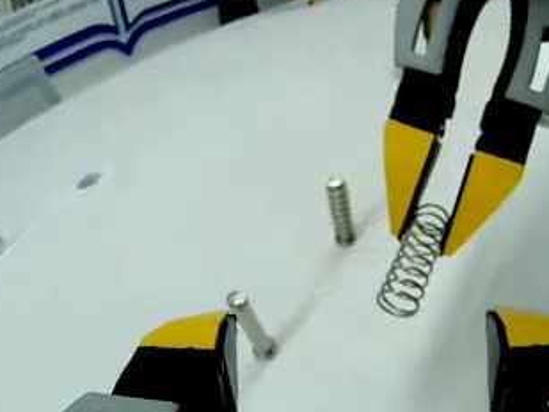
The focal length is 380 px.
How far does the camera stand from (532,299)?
204mm

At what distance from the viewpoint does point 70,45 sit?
1.821m

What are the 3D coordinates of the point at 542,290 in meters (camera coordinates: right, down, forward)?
(0.176, 0.067, 0.205)

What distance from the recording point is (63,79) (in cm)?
186.7

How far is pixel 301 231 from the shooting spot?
320mm

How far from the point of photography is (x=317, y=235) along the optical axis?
31.1 cm

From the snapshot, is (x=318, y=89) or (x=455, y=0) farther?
(x=318, y=89)

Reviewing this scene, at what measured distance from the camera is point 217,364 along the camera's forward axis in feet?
0.292

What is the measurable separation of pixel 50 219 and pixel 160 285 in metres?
0.236

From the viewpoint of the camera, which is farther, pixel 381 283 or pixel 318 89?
pixel 318 89

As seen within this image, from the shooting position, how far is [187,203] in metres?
0.393

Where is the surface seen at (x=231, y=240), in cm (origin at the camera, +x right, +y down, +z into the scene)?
(-3.8, 3.1, 33.2)

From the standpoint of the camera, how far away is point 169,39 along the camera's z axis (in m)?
2.304

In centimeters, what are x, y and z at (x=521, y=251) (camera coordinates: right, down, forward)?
(17.9, 4.1, 23.5)

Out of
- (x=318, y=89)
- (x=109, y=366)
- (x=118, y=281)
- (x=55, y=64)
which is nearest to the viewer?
(x=109, y=366)

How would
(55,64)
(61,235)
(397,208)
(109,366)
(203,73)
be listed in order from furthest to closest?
(55,64)
(203,73)
(61,235)
(109,366)
(397,208)

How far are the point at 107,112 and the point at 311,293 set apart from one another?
0.633 metres

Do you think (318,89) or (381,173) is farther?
(318,89)

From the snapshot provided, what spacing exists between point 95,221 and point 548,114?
1.416 ft

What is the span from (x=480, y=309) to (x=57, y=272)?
0.381 meters

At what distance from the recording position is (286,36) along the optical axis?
0.892 meters

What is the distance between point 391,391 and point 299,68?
1.927 feet

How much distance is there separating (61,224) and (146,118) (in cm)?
27.8
